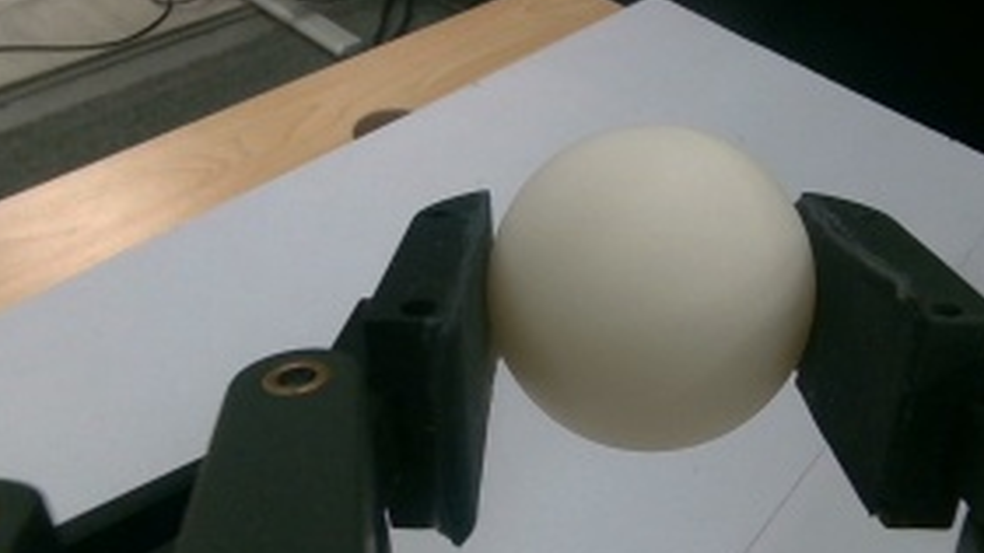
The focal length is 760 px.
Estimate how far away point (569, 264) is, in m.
0.098
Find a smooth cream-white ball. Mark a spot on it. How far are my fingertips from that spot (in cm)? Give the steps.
Where the fingertips would meet: pixel (628, 289), depth ≈ 10.8 cm
Smooth cream-white ball: pixel (653, 285), depth ≈ 9.6 cm
Forward = object depth − fingertip depth = 9.6 − 10.8 = -1.2 cm
Right of the fingertips ≈ 0.3 cm
Down from the fingertips ≈ 0.0 cm
Distance = √(forward² + right² + down²) = √((-1.2)² + 0.3² + 0.0²) = 1.2 cm
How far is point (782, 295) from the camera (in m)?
0.100
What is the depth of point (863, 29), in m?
1.149
